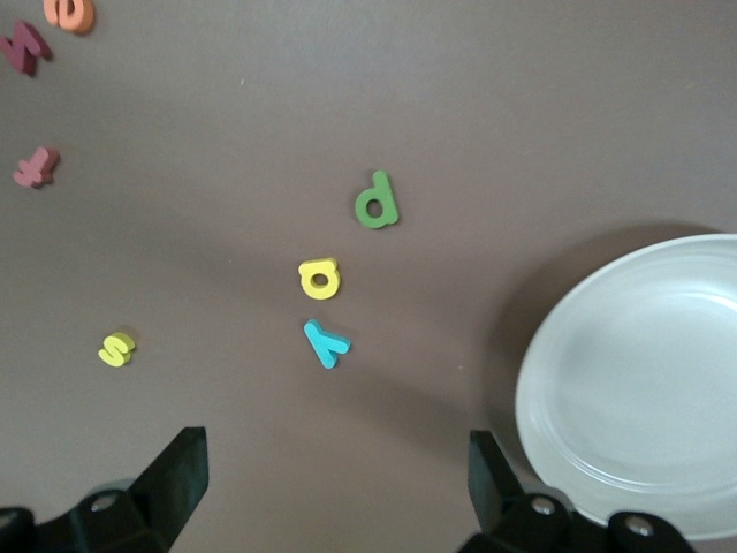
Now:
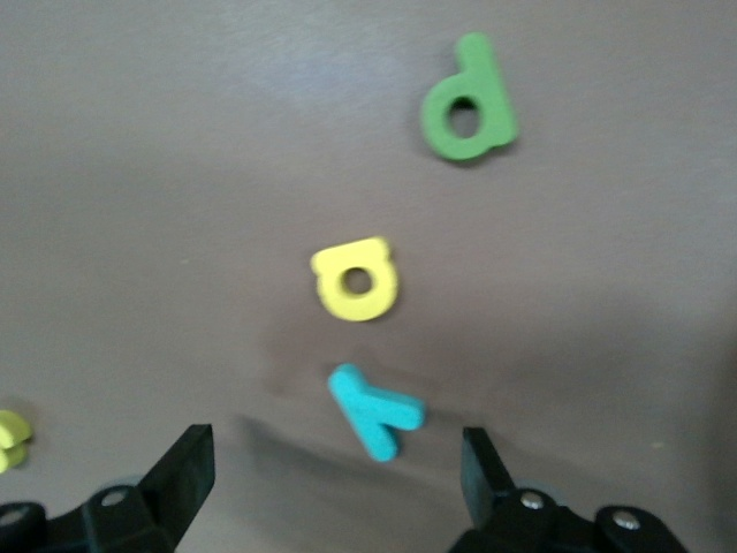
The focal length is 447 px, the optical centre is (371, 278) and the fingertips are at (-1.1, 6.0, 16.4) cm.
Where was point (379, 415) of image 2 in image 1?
[328, 345]
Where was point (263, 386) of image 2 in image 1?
[268, 327]
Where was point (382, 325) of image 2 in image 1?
[332, 302]
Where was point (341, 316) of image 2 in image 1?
[311, 296]
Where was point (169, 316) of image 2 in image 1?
[220, 288]
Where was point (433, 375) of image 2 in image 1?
[356, 327]
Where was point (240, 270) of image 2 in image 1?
[260, 268]
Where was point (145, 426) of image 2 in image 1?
[201, 346]
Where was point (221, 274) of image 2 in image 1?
[250, 269]
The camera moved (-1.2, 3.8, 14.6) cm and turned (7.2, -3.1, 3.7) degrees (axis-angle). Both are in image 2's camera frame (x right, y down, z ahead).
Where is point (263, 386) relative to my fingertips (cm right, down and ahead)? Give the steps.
In image 1: (268, 327)
Lens distortion: small
Without the rotation = (268, 327) rotated by (-7.2, 3.1, -3.7) degrees = (296, 390)
Parallax in x = 296 − 263 = 33 px
Pixels from centre = 296 − 371 = -75 px
Depth = (focal length × move right − pixels from centre × move ahead) / parallax = (447 × (-1.2) − (-75) × 14.6) / 33 = (-536.4 − (-1095)) / 33 = 558.6 / 33 = 16.9 cm
Right of the camera = (x − centre x) × depth / focal length = (263 − 371) × 16.9 / 447 = -4.1 cm
Down from the camera = (y − centre y) × depth / focal length = (386 − 278) × 16.9 / 447 = 4.1 cm
From the fingertips = (right, down, depth) − fingertips = (-4.1, 4.1, 16.9) − (-1.1, 6.0, 16.4) = (-3.0, -1.9, 0.5) cm
Between the fingers? maybe
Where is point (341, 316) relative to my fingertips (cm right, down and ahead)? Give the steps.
In image 1: (311, 296)
Lens distortion: small
Without the rotation = (311, 296) rotated by (-7.2, 3.1, -3.7) degrees = (338, 356)
Parallax in y = 356 − 316 = 40 px
Pixels from centre = 356 − 278 = 78 px
Depth = (focal length × move down − pixels from centre × move ahead) / parallax = (447 × 3.8 − 78 × 14.6) / 40 = (1698.6 − 1138.8) / 40 = 559.8 / 40 = 14.0 cm
Right of the camera = (x − centre x) × depth / focal length = (341 − 371) × 14.0 / 447 = -0.9 cm
Down from the camera = (y − centre y) × depth / focal length = (316 − 278) × 14.0 / 447 = 1.2 cm
From the fingertips = (right, down, depth) − fingertips = (-0.9, 1.2, 14.0) − (-1.1, 6.0, 16.4) = (0.2, -4.8, -2.4) cm
Between the fingers? no
